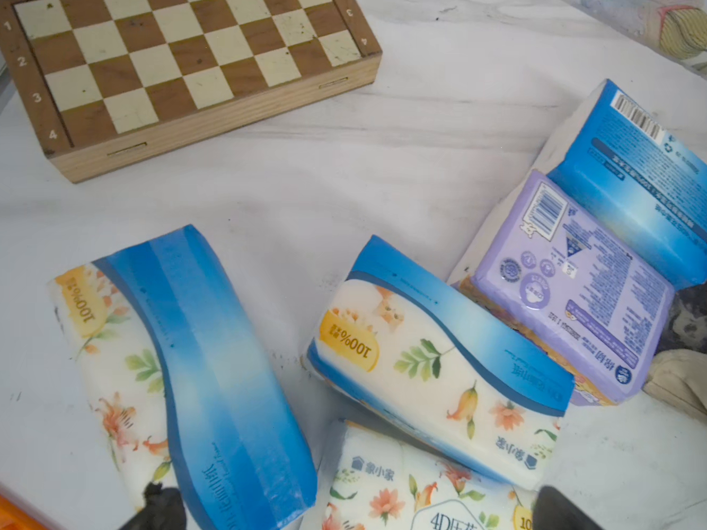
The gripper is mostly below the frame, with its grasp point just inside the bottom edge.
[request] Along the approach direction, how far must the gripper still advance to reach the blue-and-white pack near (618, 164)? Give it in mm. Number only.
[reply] 204
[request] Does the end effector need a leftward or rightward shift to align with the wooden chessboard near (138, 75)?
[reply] left
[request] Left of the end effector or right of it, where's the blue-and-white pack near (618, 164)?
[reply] right
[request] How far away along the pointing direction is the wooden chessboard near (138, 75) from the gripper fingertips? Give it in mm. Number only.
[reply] 210
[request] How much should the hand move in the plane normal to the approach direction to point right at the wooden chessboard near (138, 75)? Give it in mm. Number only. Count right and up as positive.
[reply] -146, 109
